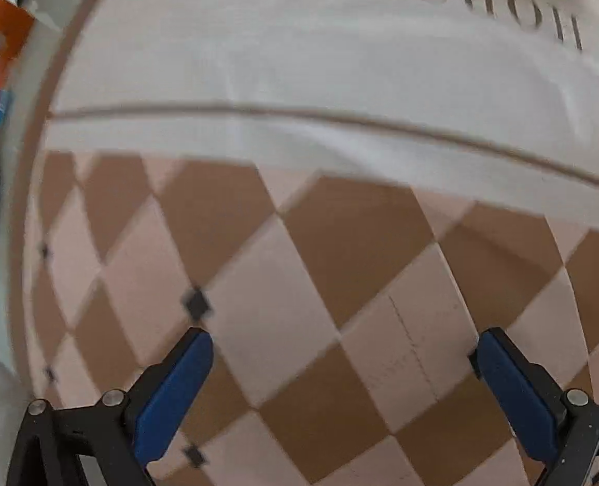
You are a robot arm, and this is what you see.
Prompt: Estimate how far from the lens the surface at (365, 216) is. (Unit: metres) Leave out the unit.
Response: 0.118

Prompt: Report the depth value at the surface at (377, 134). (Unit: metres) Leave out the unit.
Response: 0.117

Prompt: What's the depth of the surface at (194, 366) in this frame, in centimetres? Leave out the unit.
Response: 10.2

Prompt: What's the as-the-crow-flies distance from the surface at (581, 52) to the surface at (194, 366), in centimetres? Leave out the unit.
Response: 23.6

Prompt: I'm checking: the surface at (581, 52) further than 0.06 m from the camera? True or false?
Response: True

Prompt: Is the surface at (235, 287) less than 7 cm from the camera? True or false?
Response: False

